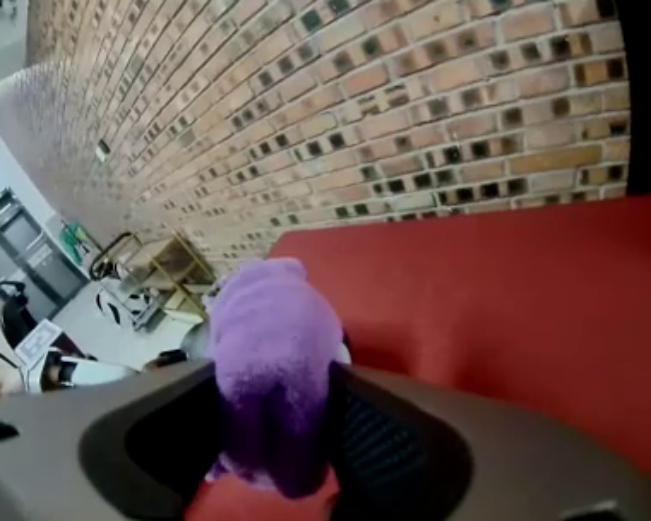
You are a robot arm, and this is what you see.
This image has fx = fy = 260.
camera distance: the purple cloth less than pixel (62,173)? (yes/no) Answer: Yes.
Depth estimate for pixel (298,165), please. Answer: Approx. 789 millimeters.
